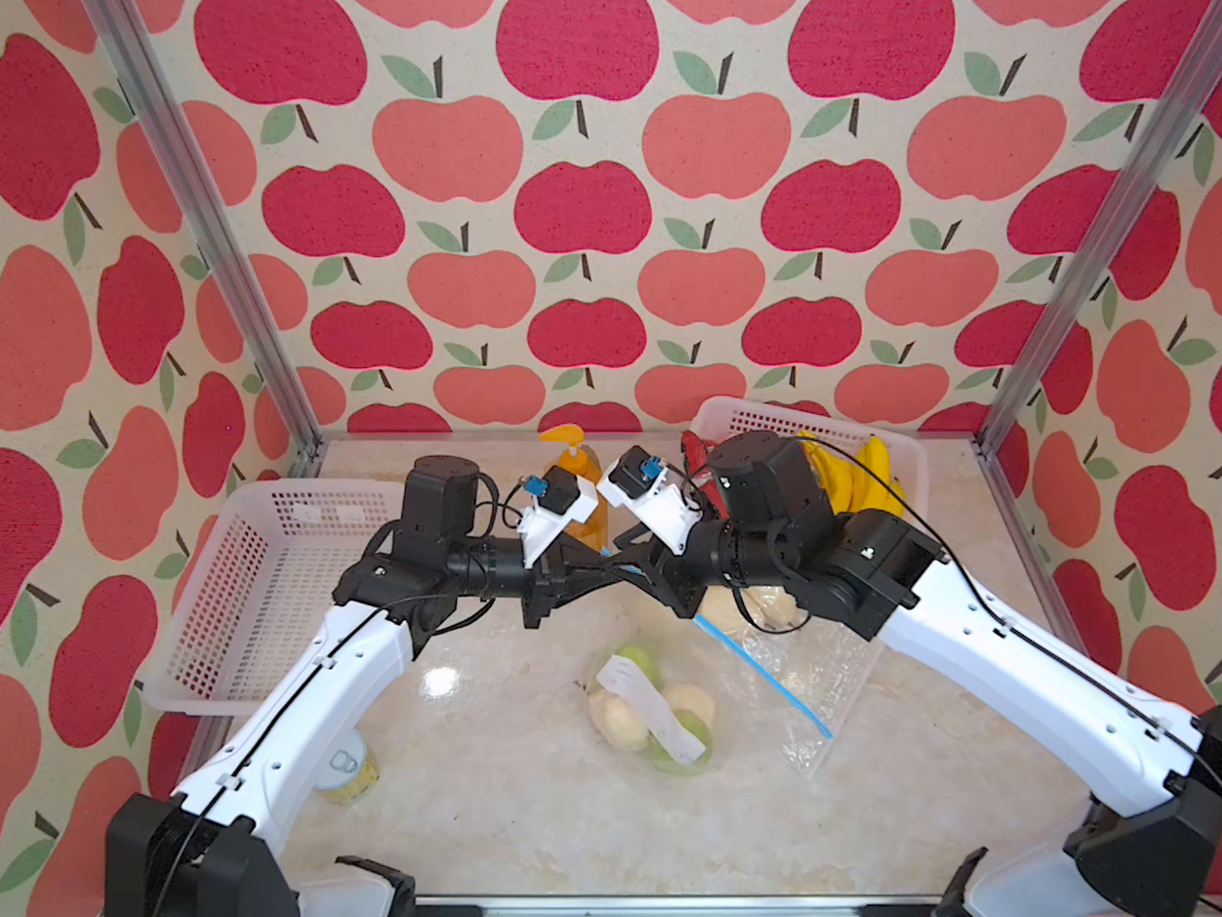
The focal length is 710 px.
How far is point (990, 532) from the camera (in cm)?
111.5
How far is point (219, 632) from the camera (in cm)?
94.9
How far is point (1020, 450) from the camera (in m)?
1.18
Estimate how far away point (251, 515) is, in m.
1.05
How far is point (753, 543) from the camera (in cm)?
56.5
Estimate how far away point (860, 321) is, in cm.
111.2
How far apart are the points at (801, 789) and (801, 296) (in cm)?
69.2
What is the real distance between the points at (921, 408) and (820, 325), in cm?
27.3
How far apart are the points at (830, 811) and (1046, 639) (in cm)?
47.7
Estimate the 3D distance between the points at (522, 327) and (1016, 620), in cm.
83.2
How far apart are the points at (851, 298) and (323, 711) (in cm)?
93.4
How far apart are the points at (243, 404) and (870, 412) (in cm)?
102.2
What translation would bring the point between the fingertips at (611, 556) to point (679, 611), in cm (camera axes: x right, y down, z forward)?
5.8, 4.2, -8.1
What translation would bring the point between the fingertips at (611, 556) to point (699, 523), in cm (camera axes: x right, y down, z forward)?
7.6, -3.3, -7.7
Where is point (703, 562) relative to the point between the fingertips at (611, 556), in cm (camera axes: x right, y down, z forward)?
7.6, -0.2, -9.9
